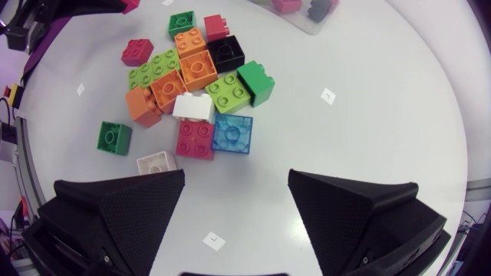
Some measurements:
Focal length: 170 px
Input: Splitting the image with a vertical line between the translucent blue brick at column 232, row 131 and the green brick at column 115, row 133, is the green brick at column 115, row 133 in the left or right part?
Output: left
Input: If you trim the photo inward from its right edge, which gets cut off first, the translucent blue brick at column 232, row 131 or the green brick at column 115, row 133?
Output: the translucent blue brick
